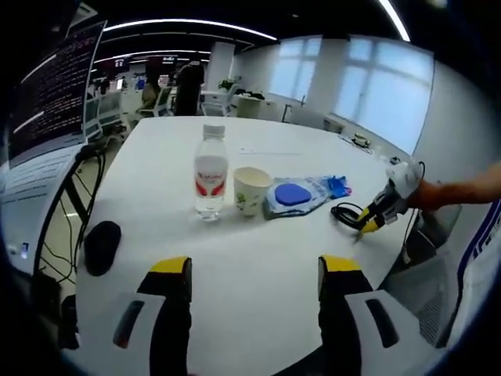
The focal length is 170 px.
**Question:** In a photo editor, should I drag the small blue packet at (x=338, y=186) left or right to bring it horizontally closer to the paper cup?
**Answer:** Left

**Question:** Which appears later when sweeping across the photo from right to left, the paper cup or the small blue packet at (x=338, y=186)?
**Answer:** The paper cup

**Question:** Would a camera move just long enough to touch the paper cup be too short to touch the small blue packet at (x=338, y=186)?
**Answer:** Yes

